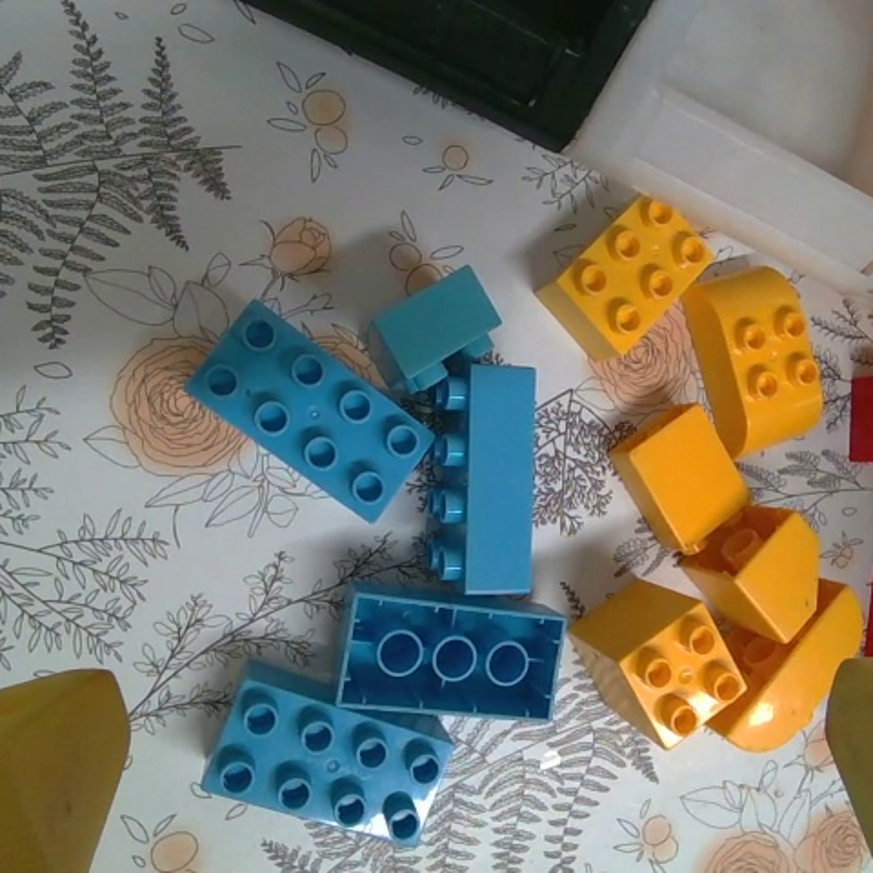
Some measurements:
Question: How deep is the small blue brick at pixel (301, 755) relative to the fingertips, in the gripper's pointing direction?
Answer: I'd say 6.7 cm.

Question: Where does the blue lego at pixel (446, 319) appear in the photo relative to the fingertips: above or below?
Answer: In the photo, the blue lego at pixel (446, 319) is above the fingertips.

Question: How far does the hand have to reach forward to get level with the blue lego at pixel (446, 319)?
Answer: The blue lego at pixel (446, 319): 11.9 cm.

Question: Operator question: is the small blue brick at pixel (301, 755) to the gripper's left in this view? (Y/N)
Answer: Y.

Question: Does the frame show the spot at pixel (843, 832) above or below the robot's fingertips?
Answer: The spot at pixel (843, 832) appears below the robot's fingertips in the frame.

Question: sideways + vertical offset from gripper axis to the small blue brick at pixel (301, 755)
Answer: The gripper should go 4.6 cm left and 9.1 cm down.

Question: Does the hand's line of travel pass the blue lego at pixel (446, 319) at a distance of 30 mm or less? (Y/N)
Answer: Y.

